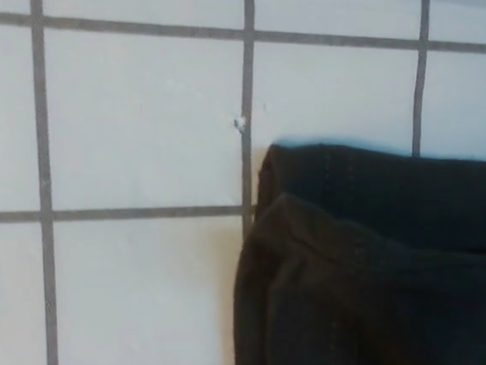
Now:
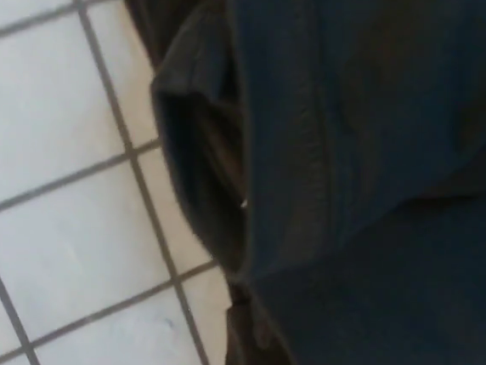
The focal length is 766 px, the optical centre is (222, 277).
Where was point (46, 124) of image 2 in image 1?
out of view
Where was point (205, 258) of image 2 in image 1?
out of view
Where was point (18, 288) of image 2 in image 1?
out of view
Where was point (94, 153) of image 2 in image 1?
out of view
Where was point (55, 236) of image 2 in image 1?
out of view
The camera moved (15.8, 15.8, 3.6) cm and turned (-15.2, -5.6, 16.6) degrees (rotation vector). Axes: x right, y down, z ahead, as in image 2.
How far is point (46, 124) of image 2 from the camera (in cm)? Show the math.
Same point in image 1: out of view, so can't triangulate
Estimated depth ≈ 20.4 cm
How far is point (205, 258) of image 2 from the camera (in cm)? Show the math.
Same point in image 1: out of view, so can't triangulate
Estimated depth ≈ 23.1 cm
